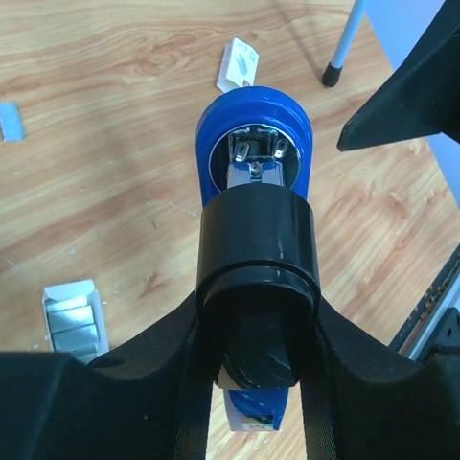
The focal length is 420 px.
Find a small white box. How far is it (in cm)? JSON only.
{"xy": [239, 62], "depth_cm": 39.3}
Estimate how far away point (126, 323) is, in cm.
28.8
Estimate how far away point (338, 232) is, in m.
0.46
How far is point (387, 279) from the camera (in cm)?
49.1
